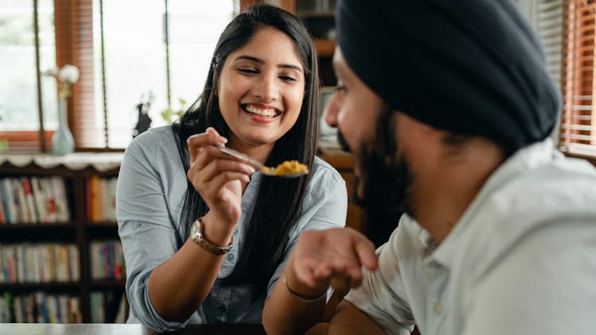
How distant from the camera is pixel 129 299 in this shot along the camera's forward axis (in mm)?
1332

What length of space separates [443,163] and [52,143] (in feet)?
10.5

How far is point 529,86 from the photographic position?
712 mm

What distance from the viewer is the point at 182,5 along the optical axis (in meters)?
3.64

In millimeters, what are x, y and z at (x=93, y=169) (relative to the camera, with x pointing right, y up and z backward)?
(-1206, -12, -3191)

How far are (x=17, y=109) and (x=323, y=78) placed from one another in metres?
2.10

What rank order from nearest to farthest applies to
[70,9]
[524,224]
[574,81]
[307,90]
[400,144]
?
[524,224] < [400,144] < [307,90] < [574,81] < [70,9]

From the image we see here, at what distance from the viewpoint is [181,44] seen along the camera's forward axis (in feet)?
12.0

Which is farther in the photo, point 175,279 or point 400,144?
point 175,279

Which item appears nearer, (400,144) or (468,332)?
(468,332)

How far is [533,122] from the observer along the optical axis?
0.73 metres

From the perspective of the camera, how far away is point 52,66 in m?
3.63

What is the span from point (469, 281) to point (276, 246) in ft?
2.71

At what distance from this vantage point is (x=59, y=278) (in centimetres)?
324

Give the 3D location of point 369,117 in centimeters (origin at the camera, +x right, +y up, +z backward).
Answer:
(11, 7, -80)

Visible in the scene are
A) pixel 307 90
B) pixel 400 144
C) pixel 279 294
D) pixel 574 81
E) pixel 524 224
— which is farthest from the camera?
pixel 574 81

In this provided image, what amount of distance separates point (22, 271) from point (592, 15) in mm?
3353

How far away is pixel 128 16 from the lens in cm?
360

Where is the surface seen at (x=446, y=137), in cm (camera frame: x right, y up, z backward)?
(20, 4, -74)

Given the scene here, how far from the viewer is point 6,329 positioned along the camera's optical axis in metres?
1.11

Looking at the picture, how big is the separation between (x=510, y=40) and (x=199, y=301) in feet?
2.91

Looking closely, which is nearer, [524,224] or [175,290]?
[524,224]

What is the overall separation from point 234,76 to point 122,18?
8.13ft
